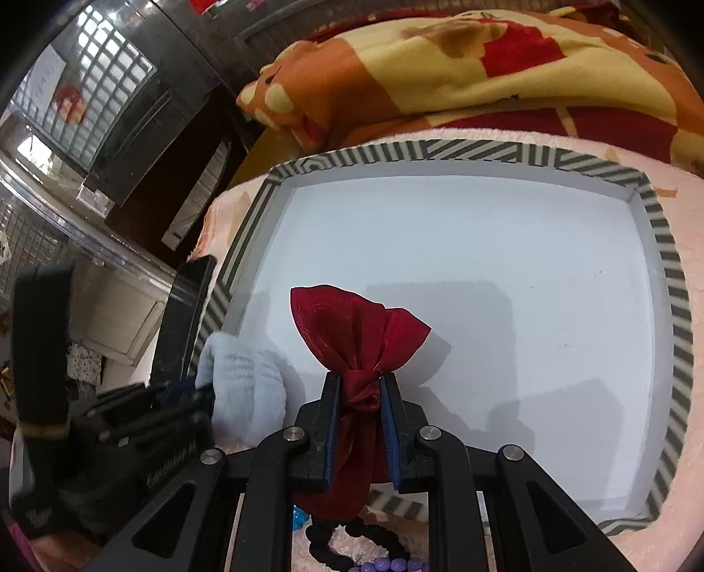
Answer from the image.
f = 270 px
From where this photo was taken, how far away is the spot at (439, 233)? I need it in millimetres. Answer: 177 millimetres
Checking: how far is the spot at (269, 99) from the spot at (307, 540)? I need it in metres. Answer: 0.365 metres
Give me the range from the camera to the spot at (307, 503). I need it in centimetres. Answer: 9.0 centimetres
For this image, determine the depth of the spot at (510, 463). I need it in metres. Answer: 0.060 metres
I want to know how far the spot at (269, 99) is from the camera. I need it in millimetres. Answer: 191 millimetres
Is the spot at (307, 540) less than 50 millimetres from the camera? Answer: no
